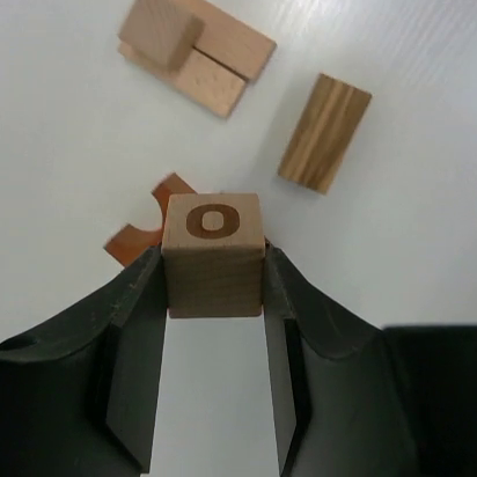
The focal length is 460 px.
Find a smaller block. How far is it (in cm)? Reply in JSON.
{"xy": [214, 239], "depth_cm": 13.5}
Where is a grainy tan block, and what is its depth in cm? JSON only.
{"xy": [336, 107], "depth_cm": 23.8}
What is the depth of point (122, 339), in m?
0.09
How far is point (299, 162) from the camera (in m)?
0.25
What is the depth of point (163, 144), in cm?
28.9
